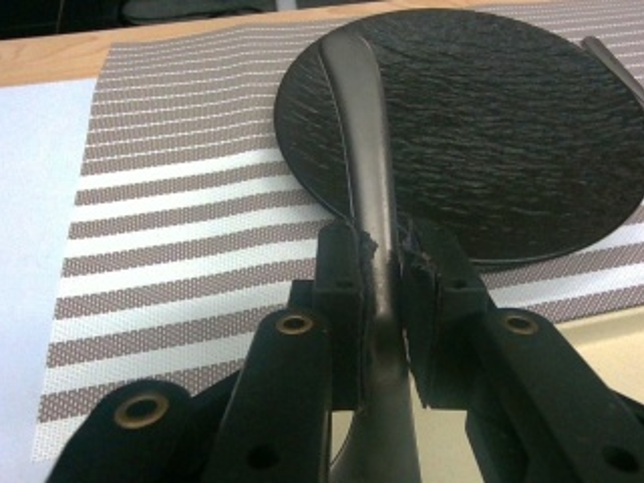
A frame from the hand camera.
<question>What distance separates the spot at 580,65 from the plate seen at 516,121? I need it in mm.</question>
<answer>The distance is about 61 mm.</answer>
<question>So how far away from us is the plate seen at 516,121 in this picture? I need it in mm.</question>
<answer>Estimated at 257 mm.</answer>
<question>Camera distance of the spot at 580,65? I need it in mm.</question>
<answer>Roughly 267 mm from the viewpoint.</answer>
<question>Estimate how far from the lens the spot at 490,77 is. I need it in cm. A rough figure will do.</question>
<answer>Approximately 28 cm.</answer>
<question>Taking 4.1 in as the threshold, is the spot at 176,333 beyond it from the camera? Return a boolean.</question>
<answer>true</answer>
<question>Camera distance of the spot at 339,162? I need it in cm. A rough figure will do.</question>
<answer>That's 24 cm.</answer>
